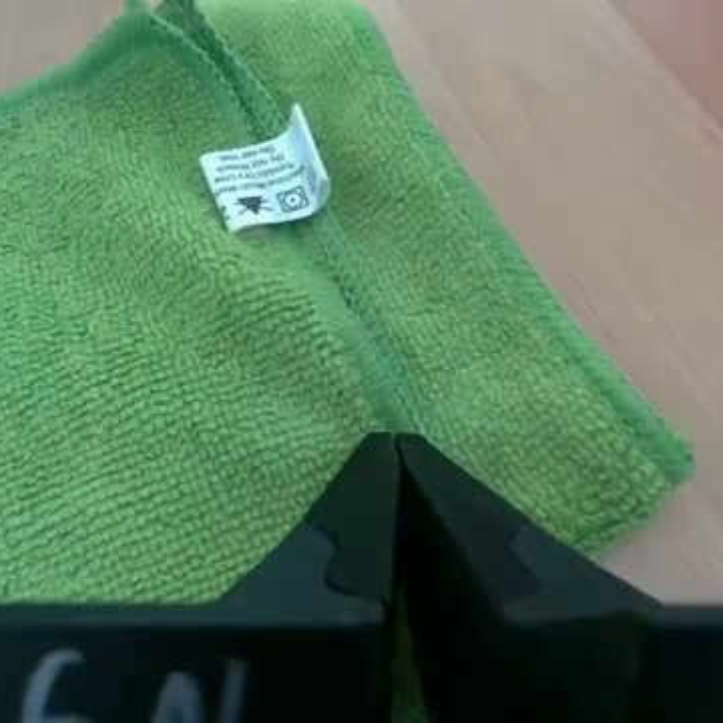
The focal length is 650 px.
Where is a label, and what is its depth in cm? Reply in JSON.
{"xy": [268, 185], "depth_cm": 12.6}
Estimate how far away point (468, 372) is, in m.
0.110
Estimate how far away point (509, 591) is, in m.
0.059
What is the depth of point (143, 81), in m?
0.140
